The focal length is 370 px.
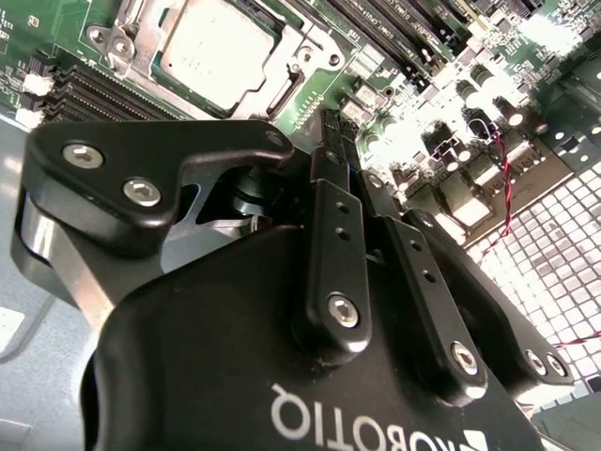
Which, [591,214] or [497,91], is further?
[497,91]

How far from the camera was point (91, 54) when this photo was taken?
17.4 cm

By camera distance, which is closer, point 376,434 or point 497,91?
point 376,434

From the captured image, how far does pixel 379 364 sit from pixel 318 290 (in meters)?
0.020

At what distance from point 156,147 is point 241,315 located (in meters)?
0.047

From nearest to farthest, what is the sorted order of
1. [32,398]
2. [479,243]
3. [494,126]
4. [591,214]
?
[32,398] < [591,214] < [494,126] < [479,243]

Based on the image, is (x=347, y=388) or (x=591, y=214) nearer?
(x=347, y=388)

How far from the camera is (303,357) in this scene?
0.067 metres

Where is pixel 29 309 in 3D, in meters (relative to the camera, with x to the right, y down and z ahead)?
(-0.104, 0.033, 0.142)

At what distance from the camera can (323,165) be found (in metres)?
0.126

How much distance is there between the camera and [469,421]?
0.241 feet

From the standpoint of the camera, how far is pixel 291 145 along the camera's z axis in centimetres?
12.4

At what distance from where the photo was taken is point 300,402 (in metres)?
0.061

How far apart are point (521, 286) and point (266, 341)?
15.2 cm

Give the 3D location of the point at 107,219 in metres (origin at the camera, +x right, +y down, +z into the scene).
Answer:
(-0.037, -0.001, 0.071)

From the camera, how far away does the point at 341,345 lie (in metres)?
0.066

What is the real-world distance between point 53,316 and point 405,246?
0.137 metres

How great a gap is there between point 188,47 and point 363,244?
128 mm

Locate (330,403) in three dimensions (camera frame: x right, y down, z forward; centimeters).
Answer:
(0.5, 3.0, 6.3)

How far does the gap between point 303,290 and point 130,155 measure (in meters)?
0.049

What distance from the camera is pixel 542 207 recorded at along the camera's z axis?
181 mm

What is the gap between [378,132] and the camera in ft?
0.653

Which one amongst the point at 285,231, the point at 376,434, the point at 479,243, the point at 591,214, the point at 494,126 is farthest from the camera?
the point at 479,243
